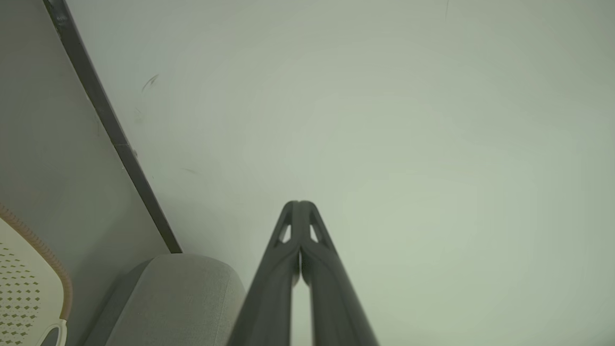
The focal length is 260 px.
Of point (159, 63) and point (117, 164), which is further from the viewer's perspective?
point (117, 164)

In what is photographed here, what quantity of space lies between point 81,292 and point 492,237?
4.120 feet

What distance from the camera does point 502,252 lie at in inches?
38.19

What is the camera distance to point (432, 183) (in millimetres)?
806

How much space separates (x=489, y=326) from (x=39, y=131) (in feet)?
6.139

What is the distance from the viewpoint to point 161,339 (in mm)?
509

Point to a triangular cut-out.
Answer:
[284, 233]

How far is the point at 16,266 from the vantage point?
1.149 feet

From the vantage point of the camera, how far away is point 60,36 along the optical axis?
0.559 meters

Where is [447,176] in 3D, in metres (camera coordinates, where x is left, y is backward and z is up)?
(-0.423, -0.791, -0.011)

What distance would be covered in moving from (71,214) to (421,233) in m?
1.020

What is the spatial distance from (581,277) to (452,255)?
653mm

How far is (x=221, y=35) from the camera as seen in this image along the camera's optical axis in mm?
584

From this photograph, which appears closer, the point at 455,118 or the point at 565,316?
the point at 455,118

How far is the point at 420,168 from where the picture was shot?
777 millimetres

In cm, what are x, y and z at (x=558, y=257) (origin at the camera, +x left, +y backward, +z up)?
(-98.7, -99.3, -33.4)

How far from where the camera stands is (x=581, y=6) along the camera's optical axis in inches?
21.43
